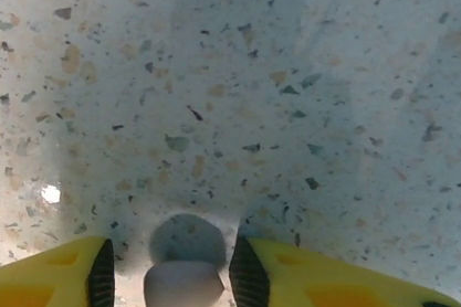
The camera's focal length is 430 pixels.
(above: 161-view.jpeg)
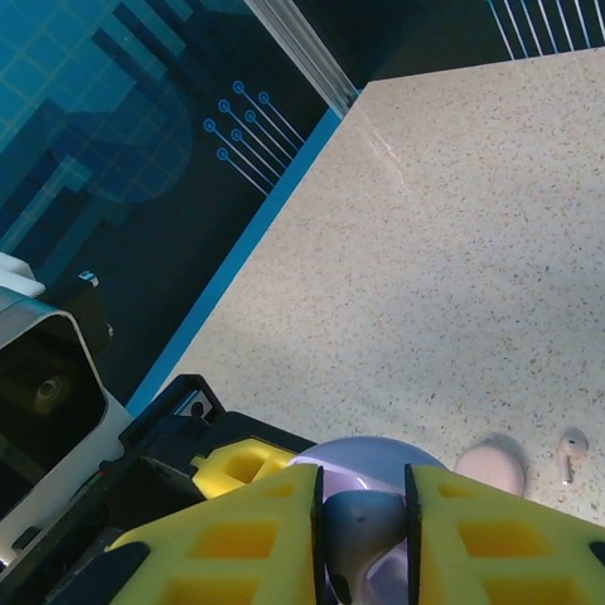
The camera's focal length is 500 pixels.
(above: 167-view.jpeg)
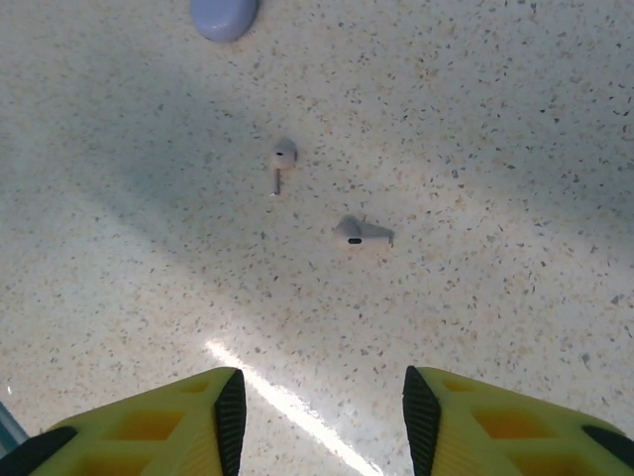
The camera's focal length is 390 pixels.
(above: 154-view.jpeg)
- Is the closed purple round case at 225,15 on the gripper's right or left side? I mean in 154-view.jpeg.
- Left.
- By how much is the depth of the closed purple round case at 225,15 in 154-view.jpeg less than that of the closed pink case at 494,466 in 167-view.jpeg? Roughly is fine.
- 0.07 meters.
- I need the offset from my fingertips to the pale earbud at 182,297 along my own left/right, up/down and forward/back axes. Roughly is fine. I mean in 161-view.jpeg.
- 0.00 meters to the right, then 0.00 meters down, then 0.01 meters back.
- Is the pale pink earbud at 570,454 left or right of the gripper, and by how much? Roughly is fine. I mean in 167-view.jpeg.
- 0.14 meters to the right.
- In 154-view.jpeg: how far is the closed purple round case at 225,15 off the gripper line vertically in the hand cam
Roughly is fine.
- 0.09 meters up.
